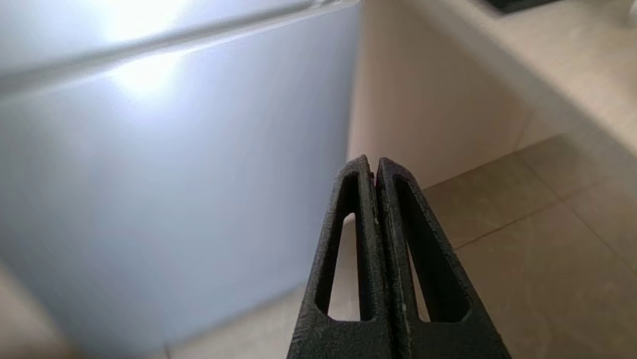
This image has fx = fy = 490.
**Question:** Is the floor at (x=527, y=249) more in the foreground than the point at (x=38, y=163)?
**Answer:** no

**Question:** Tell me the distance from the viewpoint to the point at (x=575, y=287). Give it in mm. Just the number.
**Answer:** 1270

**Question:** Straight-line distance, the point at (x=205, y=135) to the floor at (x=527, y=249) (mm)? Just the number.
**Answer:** 989

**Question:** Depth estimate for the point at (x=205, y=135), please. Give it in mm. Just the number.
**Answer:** 772

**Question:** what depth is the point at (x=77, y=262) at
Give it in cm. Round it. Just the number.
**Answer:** 83

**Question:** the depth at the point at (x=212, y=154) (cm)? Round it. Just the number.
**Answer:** 81

